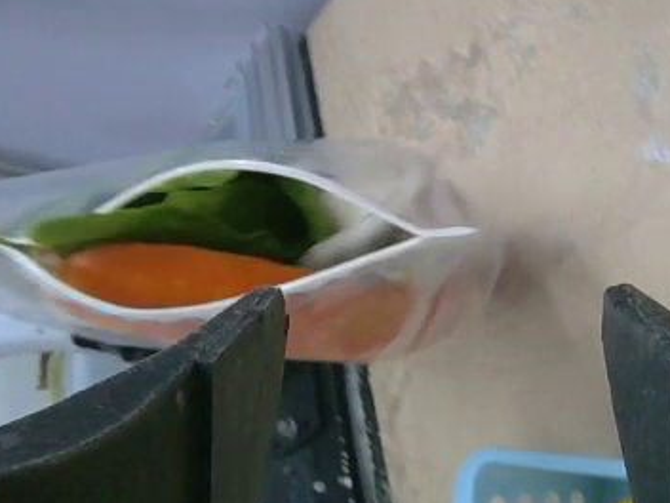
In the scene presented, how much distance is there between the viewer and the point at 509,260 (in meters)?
0.412

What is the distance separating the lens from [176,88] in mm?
777

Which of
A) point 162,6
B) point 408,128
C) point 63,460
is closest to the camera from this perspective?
point 63,460

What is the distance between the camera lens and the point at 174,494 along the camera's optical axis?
9.3 centimetres

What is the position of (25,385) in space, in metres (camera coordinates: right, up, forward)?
(-1.102, -0.481, 2.903)

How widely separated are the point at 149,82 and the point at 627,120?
1.748 feet

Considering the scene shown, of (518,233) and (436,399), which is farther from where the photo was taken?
(436,399)

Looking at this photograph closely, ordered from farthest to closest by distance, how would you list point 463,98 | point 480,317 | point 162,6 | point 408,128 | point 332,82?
point 162,6
point 332,82
point 408,128
point 463,98
point 480,317

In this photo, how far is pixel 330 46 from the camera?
632mm

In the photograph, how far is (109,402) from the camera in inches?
3.68

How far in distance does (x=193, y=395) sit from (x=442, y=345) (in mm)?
360

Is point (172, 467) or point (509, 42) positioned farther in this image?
point (509, 42)

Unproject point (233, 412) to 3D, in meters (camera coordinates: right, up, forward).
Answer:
(-0.015, -0.024, 0.115)

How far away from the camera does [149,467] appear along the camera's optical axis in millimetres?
86

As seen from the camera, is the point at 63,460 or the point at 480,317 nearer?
the point at 63,460

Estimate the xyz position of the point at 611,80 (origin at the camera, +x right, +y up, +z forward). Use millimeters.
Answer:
(143, 88, 368)

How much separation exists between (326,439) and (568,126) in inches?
10.72

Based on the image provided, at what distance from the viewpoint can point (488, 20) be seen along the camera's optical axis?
0.461 meters

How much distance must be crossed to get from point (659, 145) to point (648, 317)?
0.255 m

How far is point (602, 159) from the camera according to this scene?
14.41 inches

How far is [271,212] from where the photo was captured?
248 millimetres

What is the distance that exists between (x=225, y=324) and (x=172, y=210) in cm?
11.8

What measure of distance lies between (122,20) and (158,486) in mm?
670
